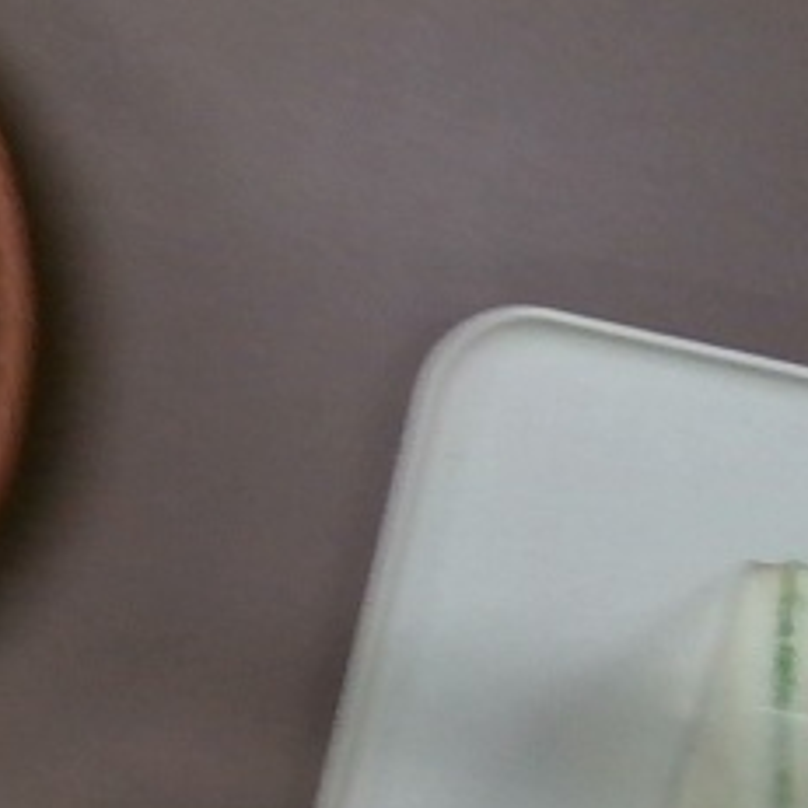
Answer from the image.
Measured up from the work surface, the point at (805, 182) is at 0.0 centimeters.
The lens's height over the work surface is 44.6 centimeters.
